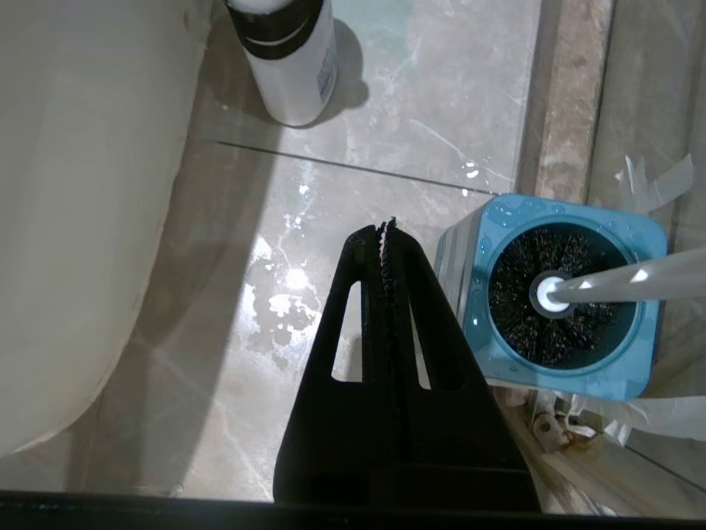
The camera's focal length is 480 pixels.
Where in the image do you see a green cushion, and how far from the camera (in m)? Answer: I don't see the green cushion anywhere in the frame.
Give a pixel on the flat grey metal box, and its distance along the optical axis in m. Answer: I don't see a flat grey metal box.
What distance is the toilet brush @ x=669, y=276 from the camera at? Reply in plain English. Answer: In this image, the depth of the toilet brush @ x=669, y=276 is roughly 0.171 metres.
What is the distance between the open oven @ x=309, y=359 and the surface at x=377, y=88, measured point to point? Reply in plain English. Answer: I don't see any open oven in this image.
